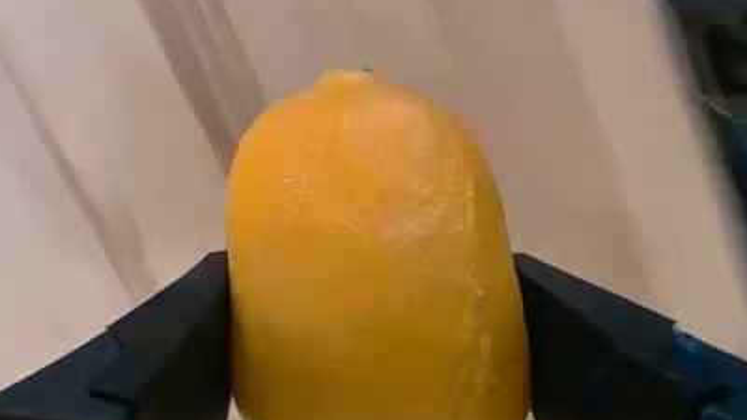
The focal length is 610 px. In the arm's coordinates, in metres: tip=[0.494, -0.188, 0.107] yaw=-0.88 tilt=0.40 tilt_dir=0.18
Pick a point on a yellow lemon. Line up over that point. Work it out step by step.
Yellow lemon: at (381, 351)
Spot straight below the gripper: (374, 292)
Gap right in the image ~ -0.006 m
Gap up in the image ~ -0.004 m
Image right, in the arm's axes = (cos(yaw), sin(yaw)) = (cos(-0.88), sin(-0.88)) = (0.637, -0.771)
Image up, in the arm's axes = (-sin(yaw), cos(yaw)) = (0.771, 0.637)
Move = gap right * image right + gap up * image up = -0.006 * (0.637, -0.771) + (-0.004) * (0.771, 0.637) = (-0.007, 0.002) m
New position = tip + move = (0.494, -0.188) + (-0.007, 0.002) = (0.487, -0.186) m
Length of the move = sqrt((-0.007)**2 + 0.002**2) = 0.007 m
Lined up before the move (within 0.02 m)? 0.007 < 0.02, so yes
